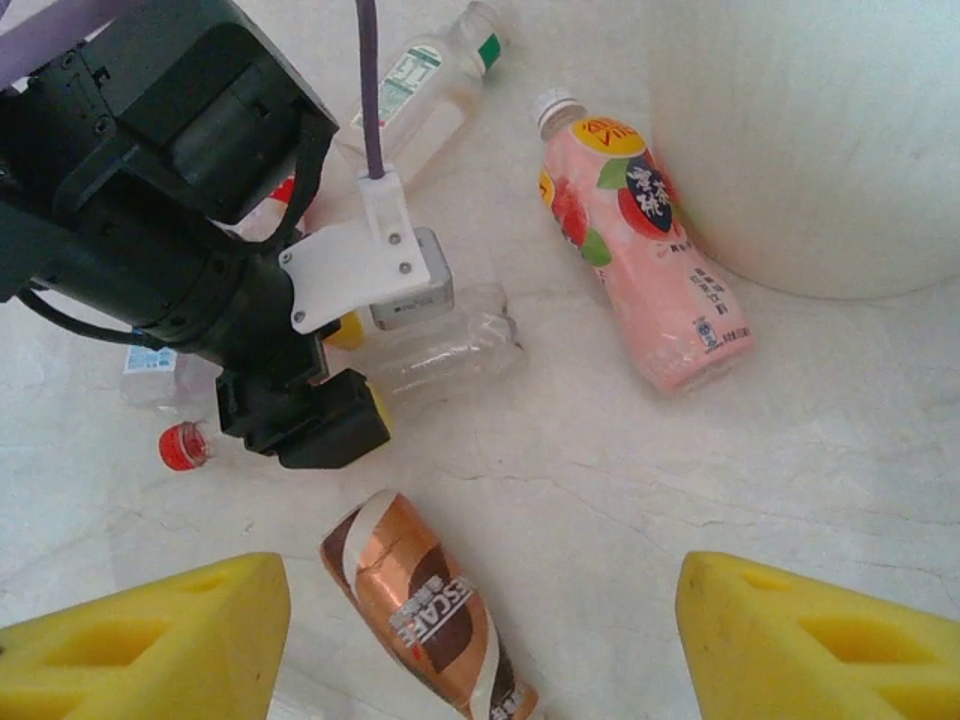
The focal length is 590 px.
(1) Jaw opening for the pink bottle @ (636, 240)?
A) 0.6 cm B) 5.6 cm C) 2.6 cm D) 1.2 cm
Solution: B
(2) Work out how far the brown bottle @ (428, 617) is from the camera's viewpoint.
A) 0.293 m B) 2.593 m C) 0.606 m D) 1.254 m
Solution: A
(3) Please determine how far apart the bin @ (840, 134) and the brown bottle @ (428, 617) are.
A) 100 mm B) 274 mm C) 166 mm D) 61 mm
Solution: B
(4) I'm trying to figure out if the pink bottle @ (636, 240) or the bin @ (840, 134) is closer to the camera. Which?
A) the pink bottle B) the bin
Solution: B
